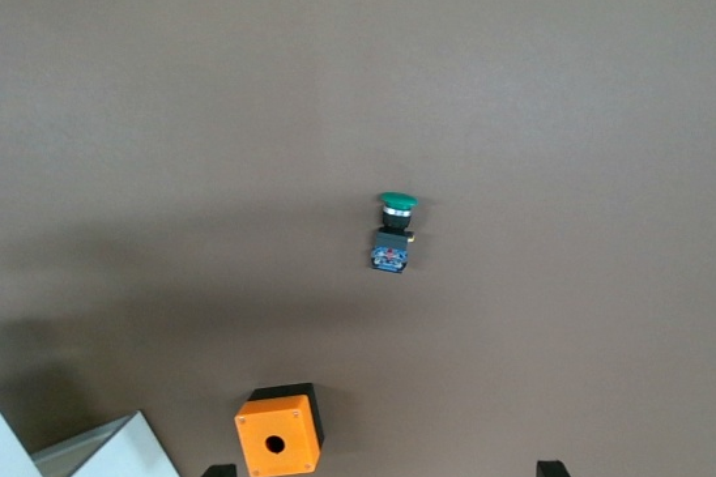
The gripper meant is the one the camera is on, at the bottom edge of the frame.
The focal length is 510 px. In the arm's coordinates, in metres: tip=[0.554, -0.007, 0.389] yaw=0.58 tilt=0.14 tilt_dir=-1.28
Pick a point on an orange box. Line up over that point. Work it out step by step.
Orange box: pixel (277, 422)
Where the gripper would land: (421, 252)
Error right in the image ≈ -0.153 m
Error up in the image ≈ -0.171 m
Image right, in the arm's axes = (cos(yaw), sin(yaw)) = (cos(0.58), sin(0.58)) = (0.836, 0.548)
Image up, in the arm's axes = (-sin(yaw), cos(yaw)) = (-0.548, 0.836)
Move = error right * image right + error up * image up = -0.153 * (0.836, 0.548) + (-0.171) * (-0.548, 0.836) = (-0.034, -0.227) m
Goal = tip + move = (0.554, -0.007) + (-0.034, -0.227) = (0.520, -0.234) m
Length of the move = sqrt((-0.034)^2 + (-0.227)^2) = 0.230 m
Already lined up (within 0.02 m)? 0.230 >= 0.02, so no
